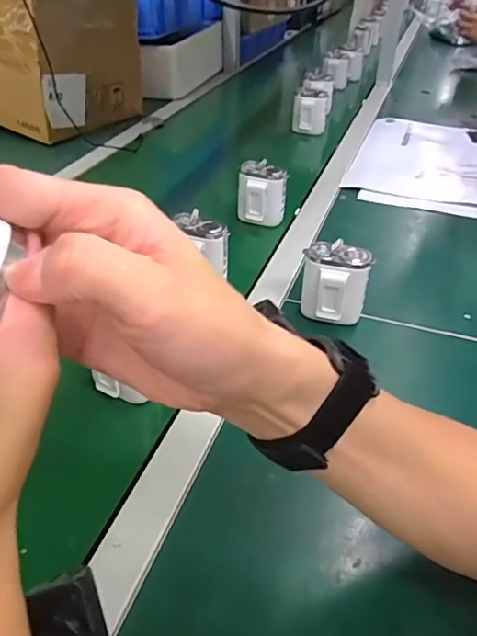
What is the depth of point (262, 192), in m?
0.76
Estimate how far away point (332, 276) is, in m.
0.55
